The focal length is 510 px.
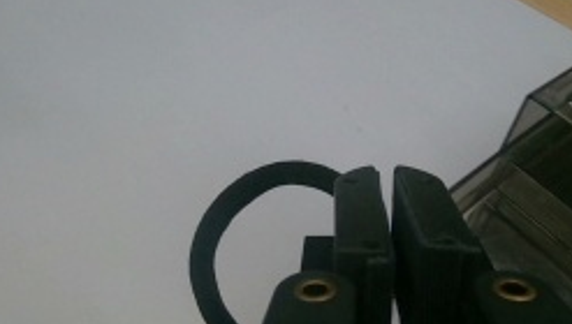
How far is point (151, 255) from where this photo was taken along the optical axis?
0.256 meters

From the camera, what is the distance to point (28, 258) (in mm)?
255

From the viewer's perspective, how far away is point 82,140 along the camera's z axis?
0.308 m

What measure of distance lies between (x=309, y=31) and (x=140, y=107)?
13.9cm

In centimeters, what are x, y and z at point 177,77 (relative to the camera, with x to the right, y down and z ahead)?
(-7.2, -5.6, 34.6)

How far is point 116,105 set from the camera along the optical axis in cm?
32.7

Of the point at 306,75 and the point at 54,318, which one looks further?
the point at 306,75

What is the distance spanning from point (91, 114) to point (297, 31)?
15.8cm

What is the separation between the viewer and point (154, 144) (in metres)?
0.306

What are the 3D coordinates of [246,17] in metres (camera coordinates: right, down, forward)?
(-0.029, -0.111, 0.394)

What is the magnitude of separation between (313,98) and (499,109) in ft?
0.409

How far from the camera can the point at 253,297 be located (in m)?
0.241

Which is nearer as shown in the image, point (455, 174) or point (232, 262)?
point (232, 262)

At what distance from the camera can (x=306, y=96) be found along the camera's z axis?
1.103ft

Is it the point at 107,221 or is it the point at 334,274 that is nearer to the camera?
the point at 334,274

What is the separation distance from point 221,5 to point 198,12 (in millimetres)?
20

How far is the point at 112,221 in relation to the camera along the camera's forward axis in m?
0.270
